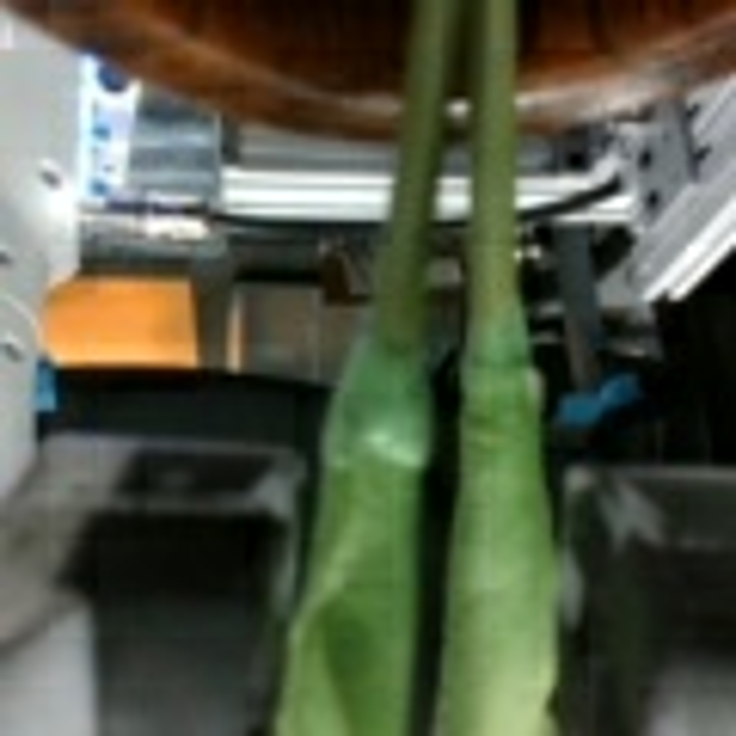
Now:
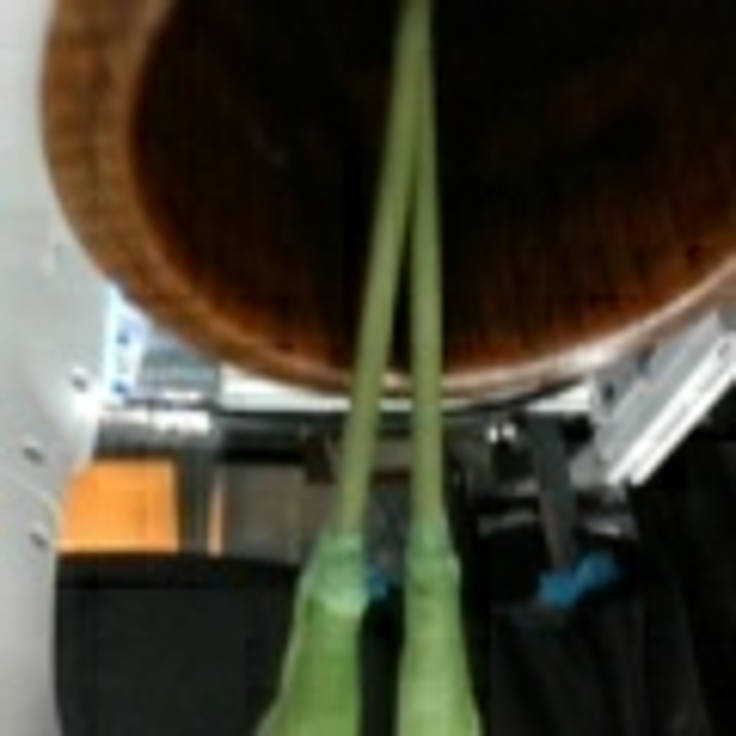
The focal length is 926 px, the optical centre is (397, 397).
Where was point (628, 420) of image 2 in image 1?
[674, 229]
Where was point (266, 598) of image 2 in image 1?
[283, 416]
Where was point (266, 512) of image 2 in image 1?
[285, 330]
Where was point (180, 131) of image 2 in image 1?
out of view
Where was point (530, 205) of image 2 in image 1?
out of view
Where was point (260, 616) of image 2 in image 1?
[277, 434]
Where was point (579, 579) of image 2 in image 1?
[603, 399]
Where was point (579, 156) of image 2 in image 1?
out of view
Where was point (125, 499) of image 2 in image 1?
[143, 316]
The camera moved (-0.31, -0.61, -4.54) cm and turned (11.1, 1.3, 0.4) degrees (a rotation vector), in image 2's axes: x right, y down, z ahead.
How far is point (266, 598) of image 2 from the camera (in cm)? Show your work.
In image 1: (283, 416)
Lens distortion: small
Without the rotation = (283, 416) rotated by (-11.1, -1.3, -0.4) degrees = (259, 600)
Parallax in x = 259 - 266 = -7 px, too small to triangulate
Estimated depth: about 108.6 cm
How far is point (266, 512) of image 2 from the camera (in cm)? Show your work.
In image 1: (285, 330)
Lens distortion: small
Without the rotation = (285, 330) rotated by (-11.1, -1.3, -0.4) degrees = (263, 511)
Parallax in x = 263 - 266 = -3 px, too small to triangulate
Estimated depth: about 227.2 cm
